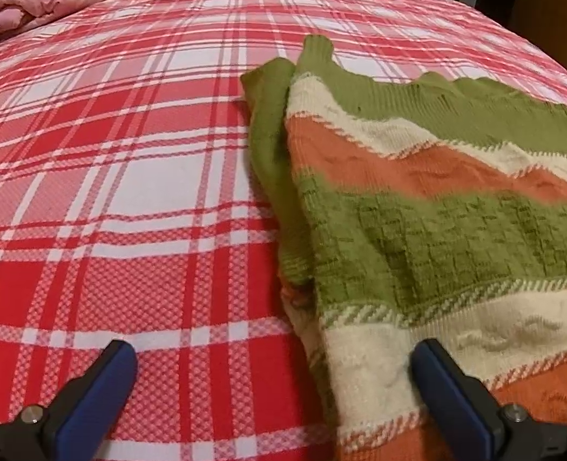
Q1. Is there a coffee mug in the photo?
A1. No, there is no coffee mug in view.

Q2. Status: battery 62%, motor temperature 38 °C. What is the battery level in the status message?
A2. The battery level is 62%.

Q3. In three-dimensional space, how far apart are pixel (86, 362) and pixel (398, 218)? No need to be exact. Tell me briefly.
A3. The straight-line distance between pixel (86, 362) and pixel (398, 218) is 12 cm.

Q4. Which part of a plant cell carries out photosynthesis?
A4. The chloroplast

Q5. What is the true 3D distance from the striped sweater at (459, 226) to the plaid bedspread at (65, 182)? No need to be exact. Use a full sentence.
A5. distance from the striped sweater at (459, 226) to the plaid bedspread at (65, 182) is roughly 20 cm

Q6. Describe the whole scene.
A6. A knitted item with green, cream and orange stripes lies on a red and white plaid cloth. Two dark gripper fingers with blue inner faces reach in from the bottom of the view. Some pink fabric is partly visible in the top left corner.

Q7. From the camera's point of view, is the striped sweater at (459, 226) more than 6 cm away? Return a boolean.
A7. true

